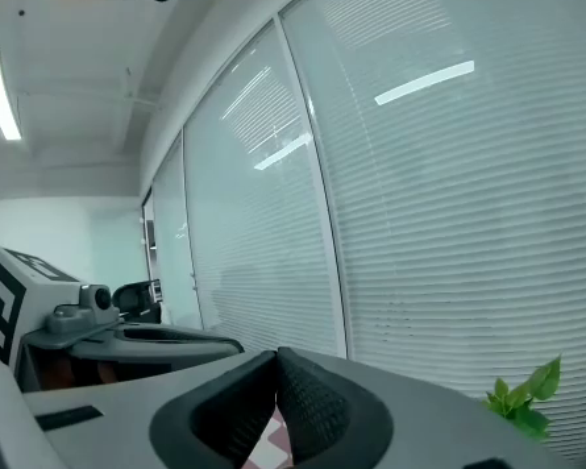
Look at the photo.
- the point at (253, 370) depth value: 7.8 centimeters
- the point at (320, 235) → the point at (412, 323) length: 37.4 centimeters
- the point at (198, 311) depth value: 127.9 centimeters
